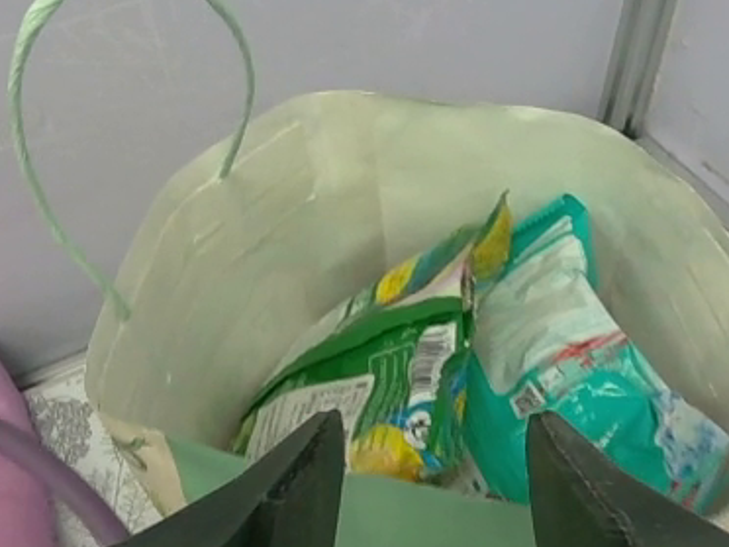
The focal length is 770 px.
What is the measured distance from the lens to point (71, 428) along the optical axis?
51.6cm

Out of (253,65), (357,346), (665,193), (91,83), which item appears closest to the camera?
(665,193)

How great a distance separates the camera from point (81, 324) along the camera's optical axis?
1.929 feet

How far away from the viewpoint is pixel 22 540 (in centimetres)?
43.2

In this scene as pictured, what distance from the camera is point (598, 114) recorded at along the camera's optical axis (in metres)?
0.72

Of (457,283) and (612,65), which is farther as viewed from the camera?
(612,65)

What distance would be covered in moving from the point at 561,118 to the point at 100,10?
281 mm

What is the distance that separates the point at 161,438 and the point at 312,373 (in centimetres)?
10.5

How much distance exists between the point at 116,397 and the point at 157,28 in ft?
0.97

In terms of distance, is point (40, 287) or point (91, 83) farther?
point (40, 287)

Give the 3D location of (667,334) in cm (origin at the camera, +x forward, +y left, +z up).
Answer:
(27.1, -11.1, -2.2)

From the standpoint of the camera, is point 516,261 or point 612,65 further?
point 612,65

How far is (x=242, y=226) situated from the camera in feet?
1.02

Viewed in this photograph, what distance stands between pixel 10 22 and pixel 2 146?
7.5cm

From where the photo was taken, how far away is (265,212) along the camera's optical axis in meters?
0.32

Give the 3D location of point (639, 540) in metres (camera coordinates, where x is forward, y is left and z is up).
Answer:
(0.078, -0.029, -0.028)

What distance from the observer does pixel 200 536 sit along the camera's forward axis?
0.277 ft

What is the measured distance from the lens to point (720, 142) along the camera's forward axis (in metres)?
0.63

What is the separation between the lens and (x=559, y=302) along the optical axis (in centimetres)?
27.3

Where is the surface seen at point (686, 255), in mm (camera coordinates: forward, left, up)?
(265, -115, 6)

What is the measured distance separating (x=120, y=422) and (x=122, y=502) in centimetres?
29.5

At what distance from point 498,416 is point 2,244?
0.38m

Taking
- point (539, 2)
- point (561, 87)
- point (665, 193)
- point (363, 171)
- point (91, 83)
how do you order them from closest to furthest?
point (665, 193)
point (363, 171)
point (91, 83)
point (539, 2)
point (561, 87)
